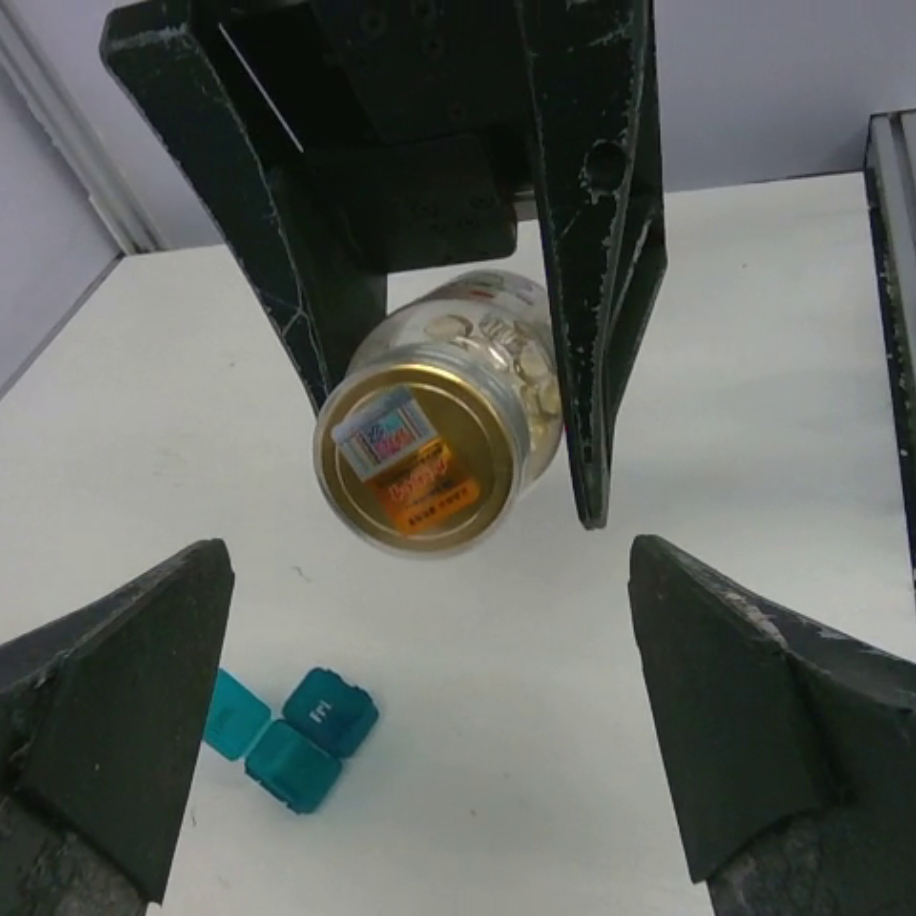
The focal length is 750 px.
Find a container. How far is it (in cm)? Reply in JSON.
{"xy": [441, 420], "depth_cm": 13.3}
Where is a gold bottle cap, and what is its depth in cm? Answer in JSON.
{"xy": [416, 449], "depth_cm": 13.6}
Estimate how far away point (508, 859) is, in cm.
29.7
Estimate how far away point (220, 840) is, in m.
0.338
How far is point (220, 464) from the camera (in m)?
0.519
